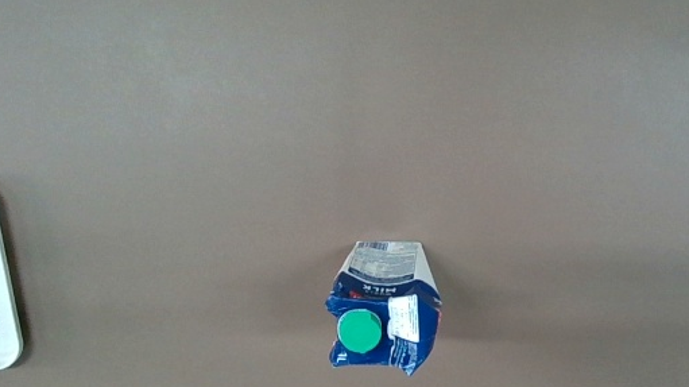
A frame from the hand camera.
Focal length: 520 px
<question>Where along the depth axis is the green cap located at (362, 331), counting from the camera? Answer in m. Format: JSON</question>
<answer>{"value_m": 0.387}</answer>
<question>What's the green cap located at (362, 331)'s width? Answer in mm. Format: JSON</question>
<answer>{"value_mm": 33}</answer>
